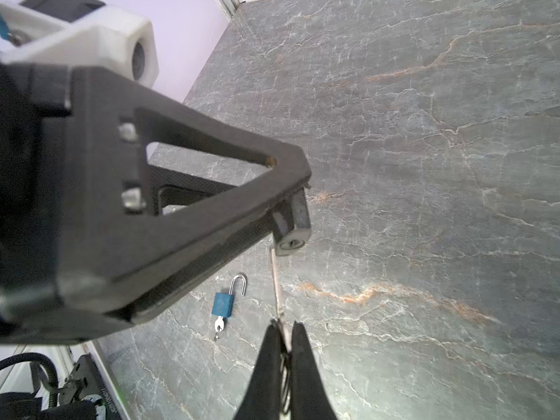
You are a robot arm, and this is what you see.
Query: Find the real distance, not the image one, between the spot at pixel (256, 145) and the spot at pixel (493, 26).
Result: 34.6 centimetres.
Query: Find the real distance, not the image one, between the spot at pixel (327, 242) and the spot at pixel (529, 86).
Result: 24.3 centimetres.
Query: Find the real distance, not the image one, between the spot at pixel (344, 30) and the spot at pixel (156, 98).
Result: 39.6 centimetres.
